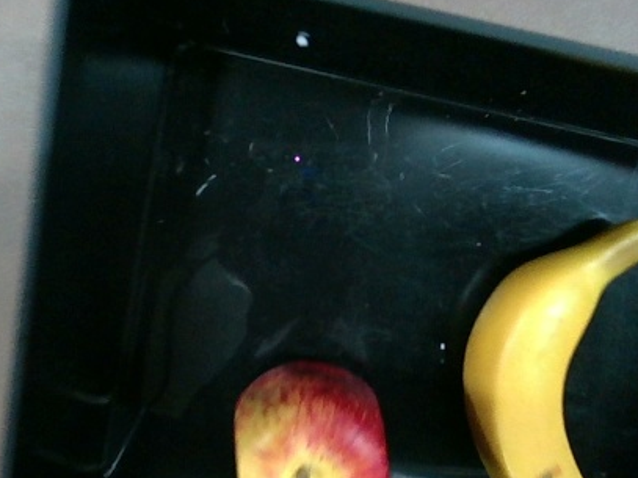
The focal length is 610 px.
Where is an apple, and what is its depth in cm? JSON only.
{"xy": [312, 453], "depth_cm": 23.4}
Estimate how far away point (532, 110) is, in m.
0.24
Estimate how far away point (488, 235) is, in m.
0.27
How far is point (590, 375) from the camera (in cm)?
28.1
